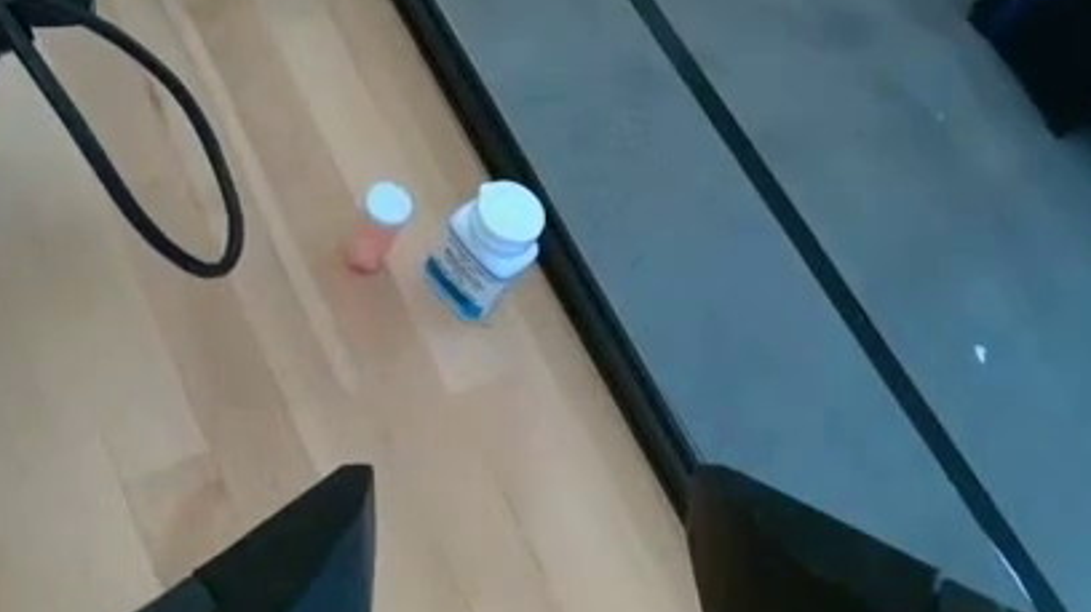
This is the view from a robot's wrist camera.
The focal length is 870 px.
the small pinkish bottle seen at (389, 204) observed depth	47.9cm
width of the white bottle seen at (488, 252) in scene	4.8cm
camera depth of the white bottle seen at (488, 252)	47.9cm
